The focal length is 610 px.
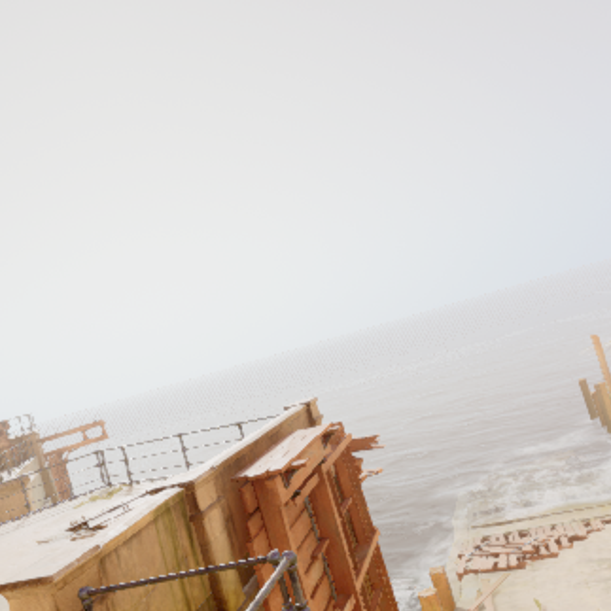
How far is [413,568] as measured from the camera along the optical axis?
25179mm

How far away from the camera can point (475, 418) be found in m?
52.3

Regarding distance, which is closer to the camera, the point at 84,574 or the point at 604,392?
the point at 84,574

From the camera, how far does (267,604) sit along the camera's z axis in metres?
7.18

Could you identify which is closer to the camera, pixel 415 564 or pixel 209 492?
pixel 209 492

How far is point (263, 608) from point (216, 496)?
155 cm

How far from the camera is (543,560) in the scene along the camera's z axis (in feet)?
63.2

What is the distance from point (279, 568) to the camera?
12.4 feet

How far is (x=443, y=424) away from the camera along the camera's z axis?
53.5m

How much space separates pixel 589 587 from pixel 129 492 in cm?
1135

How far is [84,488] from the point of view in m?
74.8

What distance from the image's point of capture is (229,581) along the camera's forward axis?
22.1 feet

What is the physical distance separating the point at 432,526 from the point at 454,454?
1302 cm

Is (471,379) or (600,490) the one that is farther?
(471,379)

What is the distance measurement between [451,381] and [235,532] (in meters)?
75.7

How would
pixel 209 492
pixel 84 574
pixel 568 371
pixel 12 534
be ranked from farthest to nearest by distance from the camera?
1. pixel 568 371
2. pixel 12 534
3. pixel 209 492
4. pixel 84 574

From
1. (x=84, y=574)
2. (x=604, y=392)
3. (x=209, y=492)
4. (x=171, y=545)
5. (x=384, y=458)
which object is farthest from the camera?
(x=384, y=458)

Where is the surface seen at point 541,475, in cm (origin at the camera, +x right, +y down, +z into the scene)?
(1119, 820, 3106)

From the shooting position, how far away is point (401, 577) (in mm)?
24378

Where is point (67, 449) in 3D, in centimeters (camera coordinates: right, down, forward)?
(-1246, 741, 3033)

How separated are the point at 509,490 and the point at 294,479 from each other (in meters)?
24.3

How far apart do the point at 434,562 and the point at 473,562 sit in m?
5.73

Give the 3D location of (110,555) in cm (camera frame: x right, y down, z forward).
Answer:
(-170, 214, 511)
